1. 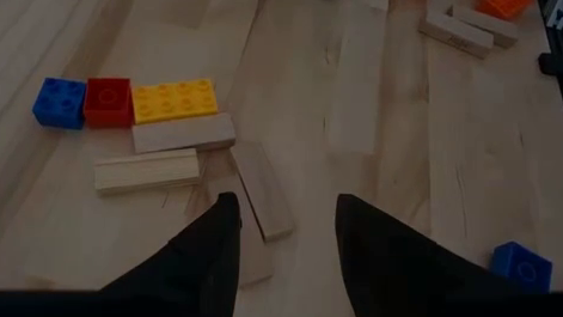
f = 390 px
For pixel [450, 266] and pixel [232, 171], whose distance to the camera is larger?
pixel [232, 171]
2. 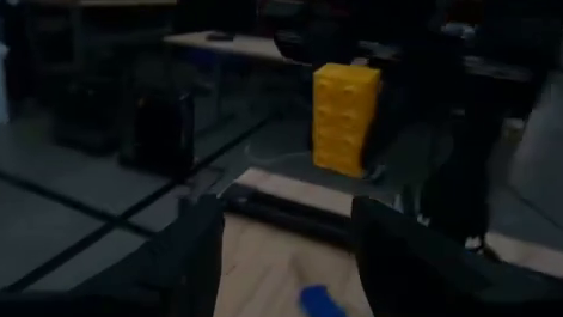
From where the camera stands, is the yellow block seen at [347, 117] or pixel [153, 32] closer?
the yellow block seen at [347, 117]
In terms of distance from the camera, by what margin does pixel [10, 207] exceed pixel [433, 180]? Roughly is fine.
roughly 145 centimeters
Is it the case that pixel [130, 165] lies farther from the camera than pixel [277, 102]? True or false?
false
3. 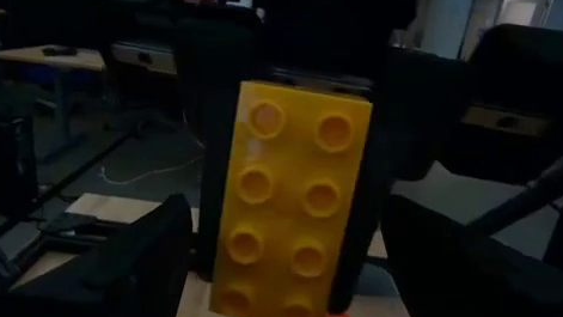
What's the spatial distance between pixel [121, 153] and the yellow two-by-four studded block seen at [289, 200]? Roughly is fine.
roughly 307 centimeters
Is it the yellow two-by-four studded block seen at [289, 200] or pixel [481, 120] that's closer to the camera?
the yellow two-by-four studded block seen at [289, 200]
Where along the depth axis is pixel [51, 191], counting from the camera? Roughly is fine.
roughly 229 centimeters
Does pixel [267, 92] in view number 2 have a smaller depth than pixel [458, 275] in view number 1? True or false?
false
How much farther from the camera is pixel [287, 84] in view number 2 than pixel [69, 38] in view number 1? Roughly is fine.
354 centimeters
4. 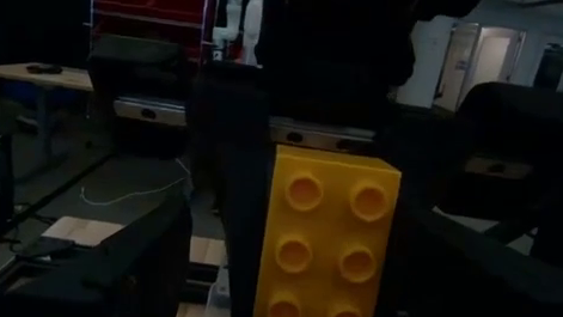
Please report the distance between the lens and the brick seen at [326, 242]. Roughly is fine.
roughly 10 centimeters
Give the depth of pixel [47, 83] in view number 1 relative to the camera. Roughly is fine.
roughly 28 centimeters
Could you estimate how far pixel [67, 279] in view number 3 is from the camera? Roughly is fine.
roughly 6 centimeters
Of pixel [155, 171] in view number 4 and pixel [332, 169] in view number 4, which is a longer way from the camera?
pixel [155, 171] in view number 4
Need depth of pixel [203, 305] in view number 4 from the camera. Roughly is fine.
roughly 55 centimeters
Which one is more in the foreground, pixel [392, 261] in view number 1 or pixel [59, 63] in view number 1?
pixel [392, 261] in view number 1
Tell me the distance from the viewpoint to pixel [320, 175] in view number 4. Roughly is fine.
roughly 9 centimeters
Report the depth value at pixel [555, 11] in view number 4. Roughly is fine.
roughly 410 centimeters
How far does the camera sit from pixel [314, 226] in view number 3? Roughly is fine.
roughly 10 centimeters
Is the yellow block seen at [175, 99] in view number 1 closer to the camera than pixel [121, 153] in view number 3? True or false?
true
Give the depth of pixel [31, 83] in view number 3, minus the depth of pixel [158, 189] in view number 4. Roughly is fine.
45 centimeters
